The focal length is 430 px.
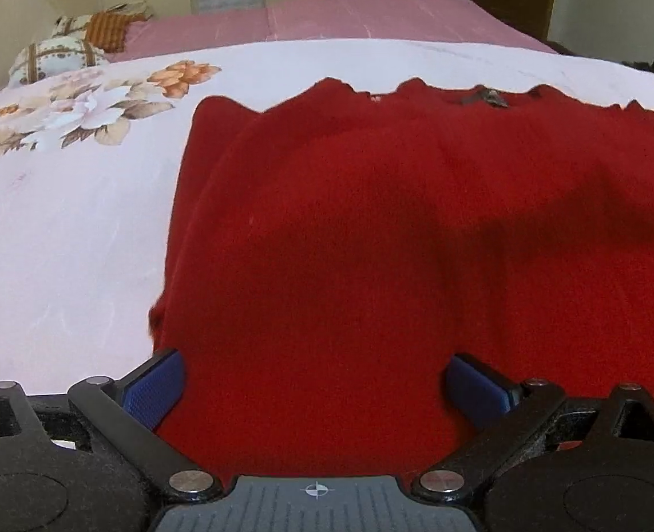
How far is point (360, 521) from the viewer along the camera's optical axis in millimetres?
54

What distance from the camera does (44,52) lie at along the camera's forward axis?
0.990m

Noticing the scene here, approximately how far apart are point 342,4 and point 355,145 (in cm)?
160.6

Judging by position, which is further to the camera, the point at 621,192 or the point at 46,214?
the point at 46,214

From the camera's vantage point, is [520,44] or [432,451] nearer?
[432,451]

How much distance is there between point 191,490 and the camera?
0.196 ft

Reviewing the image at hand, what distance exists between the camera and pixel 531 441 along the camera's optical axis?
0.245 feet

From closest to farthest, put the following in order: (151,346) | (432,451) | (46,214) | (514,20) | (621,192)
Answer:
(432,451), (151,346), (621,192), (46,214), (514,20)

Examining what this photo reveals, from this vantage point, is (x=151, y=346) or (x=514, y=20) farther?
(x=514, y=20)

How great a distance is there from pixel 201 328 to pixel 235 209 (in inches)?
2.33

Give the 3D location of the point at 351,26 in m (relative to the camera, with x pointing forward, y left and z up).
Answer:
(1.219, -0.080, 0.763)

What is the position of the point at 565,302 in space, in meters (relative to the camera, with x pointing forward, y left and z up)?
(0.160, -0.100, -0.016)

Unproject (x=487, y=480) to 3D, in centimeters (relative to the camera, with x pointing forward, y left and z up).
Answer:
(6.4, -2.8, -3.7)

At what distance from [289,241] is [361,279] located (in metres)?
0.032

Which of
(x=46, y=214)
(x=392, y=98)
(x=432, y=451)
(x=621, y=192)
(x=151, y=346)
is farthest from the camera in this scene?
(x=392, y=98)

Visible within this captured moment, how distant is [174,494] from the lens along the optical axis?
59 mm

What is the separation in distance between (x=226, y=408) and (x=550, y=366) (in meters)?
0.120

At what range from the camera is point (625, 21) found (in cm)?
205.2

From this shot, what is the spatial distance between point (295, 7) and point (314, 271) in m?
1.722

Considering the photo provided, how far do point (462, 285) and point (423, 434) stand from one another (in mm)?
61

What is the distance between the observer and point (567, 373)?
0.471 ft

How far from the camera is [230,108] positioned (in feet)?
0.795

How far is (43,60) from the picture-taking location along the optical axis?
974 millimetres
